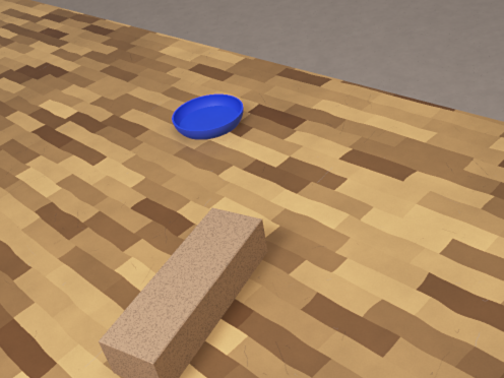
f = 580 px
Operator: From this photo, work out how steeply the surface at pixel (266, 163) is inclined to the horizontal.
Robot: 0°
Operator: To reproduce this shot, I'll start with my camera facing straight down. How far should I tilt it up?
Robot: 54°
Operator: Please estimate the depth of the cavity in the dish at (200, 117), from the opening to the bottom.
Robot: 1.2 cm
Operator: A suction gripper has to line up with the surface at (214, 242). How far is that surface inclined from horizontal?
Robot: 0°
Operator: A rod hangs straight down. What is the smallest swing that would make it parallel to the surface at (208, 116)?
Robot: 90°
